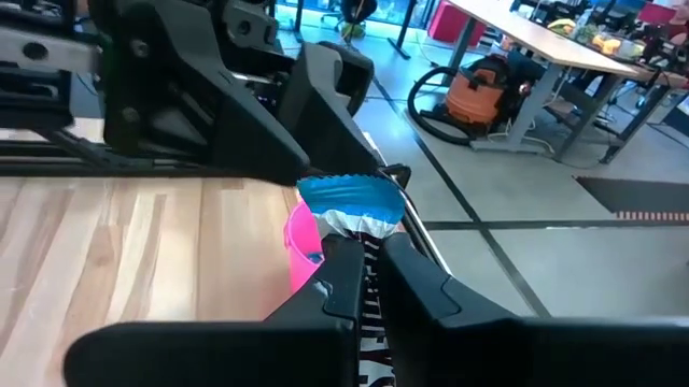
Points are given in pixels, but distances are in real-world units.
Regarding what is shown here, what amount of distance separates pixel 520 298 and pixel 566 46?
2.10m

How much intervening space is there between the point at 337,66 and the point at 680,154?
528.9 centimetres

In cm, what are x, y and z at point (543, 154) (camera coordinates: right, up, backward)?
(181.1, 34.5, -313.7)

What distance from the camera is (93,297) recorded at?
42.3 centimetres

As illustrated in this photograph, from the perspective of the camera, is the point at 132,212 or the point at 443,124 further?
the point at 443,124

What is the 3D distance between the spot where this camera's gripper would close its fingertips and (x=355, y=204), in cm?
1.6

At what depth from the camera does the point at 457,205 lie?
2223 millimetres

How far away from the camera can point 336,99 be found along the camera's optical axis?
159 millimetres

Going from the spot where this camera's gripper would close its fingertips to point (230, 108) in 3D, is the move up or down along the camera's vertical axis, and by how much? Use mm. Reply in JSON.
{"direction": "up", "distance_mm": 46}

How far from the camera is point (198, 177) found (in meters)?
0.63

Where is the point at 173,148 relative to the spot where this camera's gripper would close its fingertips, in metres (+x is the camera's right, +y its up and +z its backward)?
(-0.074, 0.035, -0.022)

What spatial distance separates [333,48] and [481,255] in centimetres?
192.6

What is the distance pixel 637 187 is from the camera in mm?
2994

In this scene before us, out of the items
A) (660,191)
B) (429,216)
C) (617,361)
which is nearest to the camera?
(617,361)

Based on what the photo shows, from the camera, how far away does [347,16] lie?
14.656ft

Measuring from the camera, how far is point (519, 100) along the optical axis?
315.8 centimetres

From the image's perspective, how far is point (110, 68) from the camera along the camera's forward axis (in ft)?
0.39

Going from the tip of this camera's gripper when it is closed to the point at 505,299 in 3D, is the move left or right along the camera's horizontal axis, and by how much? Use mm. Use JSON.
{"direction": "right", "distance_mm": 781}

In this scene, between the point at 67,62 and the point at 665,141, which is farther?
the point at 665,141

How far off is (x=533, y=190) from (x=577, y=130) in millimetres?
900

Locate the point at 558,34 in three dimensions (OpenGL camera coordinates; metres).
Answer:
(1.881, 1.373, -3.018)

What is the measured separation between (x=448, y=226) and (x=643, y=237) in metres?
1.52

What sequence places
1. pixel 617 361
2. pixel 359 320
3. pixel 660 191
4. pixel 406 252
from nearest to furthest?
1. pixel 617 361
2. pixel 359 320
3. pixel 406 252
4. pixel 660 191

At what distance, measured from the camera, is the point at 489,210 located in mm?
2260

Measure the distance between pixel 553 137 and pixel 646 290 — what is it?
5.827ft

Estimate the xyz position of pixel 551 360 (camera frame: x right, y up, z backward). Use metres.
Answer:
(0.022, -0.017, -0.036)
